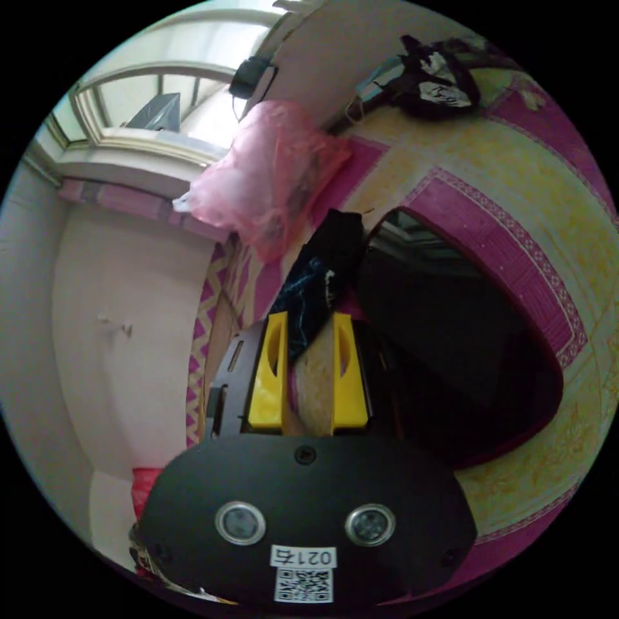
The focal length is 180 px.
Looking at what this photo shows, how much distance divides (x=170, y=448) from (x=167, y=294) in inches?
96.07

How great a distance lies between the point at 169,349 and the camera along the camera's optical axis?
179.7cm

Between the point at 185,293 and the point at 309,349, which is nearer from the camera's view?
the point at 309,349

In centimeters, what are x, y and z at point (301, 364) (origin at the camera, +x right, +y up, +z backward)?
(-1.6, -8.1, -29.2)

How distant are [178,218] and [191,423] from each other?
2618mm

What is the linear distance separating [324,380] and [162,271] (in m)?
2.240

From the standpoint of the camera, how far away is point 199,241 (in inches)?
69.14

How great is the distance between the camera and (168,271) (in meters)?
1.647

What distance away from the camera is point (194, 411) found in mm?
2038

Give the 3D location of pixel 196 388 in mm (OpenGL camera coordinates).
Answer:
(-1510, -964, -2015)

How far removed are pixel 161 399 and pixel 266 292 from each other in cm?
257.3

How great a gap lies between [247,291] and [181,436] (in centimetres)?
289.1

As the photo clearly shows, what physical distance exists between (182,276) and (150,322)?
2.178 feet

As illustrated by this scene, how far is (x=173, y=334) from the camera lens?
1794 millimetres

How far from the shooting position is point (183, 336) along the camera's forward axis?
1.859 metres

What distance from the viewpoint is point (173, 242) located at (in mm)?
1605

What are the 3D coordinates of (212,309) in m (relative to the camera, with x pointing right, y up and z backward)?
(-1.165, 0.059, -1.973)

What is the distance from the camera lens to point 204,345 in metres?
1.990

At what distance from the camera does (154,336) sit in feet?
5.512
